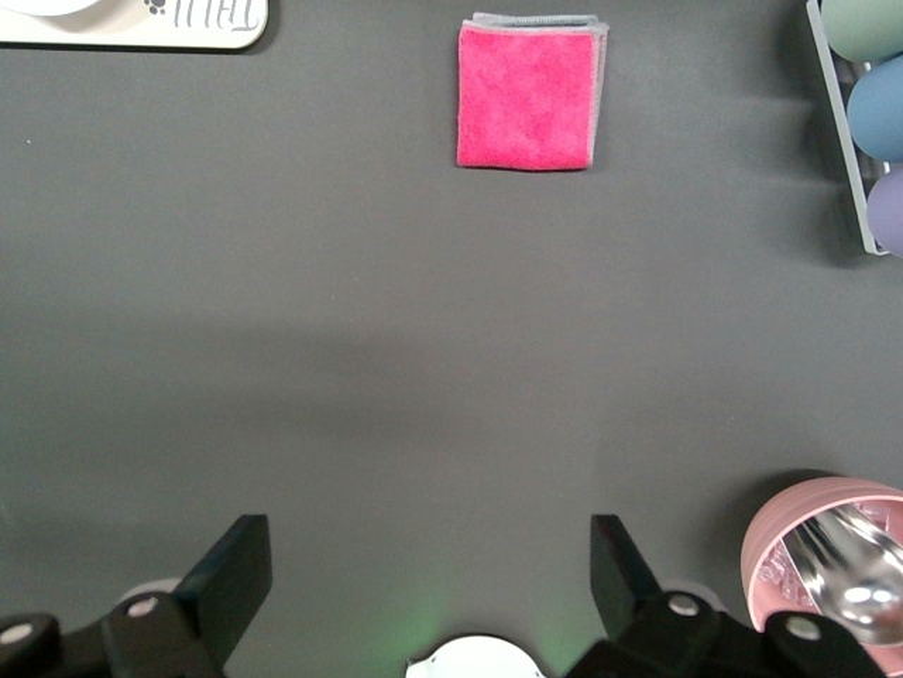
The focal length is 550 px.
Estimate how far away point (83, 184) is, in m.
0.545
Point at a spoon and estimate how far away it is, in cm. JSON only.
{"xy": [851, 579], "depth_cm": 54.3}
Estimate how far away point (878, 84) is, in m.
0.404
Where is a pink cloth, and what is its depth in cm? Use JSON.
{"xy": [529, 95], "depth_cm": 46.4}
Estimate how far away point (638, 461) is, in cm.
56.0
